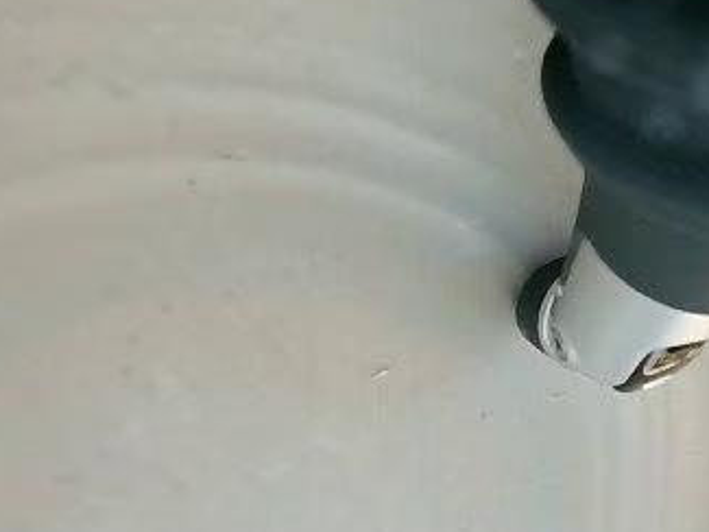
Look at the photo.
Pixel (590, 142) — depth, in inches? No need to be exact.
Roughly 3 inches.
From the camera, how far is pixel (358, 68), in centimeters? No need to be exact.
The depth is 10 centimeters.
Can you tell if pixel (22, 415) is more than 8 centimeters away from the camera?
yes
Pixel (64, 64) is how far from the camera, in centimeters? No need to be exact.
About 10 centimeters.
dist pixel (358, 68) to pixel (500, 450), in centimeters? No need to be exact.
About 7 centimeters.
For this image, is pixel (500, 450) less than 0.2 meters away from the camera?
yes
